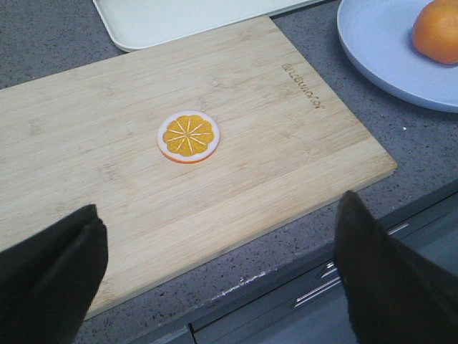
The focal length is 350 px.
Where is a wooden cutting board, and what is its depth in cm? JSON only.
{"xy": [79, 147], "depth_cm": 31.1}
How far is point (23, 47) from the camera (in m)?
0.402
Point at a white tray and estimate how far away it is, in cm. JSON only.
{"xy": [137, 24], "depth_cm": 42.9}
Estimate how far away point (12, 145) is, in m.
0.309
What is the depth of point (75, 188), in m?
0.289
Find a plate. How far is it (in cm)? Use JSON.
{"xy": [374, 28], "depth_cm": 42.7}
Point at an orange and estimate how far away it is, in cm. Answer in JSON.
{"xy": [188, 135], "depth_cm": 31.8}
